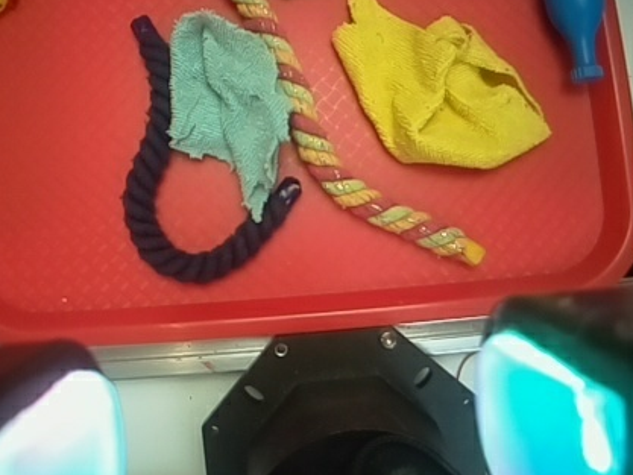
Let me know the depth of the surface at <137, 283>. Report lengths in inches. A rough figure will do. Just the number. 11
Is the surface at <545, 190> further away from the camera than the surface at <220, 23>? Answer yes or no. yes
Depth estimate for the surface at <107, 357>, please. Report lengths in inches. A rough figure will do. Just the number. 11
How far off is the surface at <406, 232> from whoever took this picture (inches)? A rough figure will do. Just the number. 11
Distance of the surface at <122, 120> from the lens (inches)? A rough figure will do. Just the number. 11
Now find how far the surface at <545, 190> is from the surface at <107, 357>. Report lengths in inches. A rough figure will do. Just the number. 11
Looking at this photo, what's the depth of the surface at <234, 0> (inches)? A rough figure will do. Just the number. 11
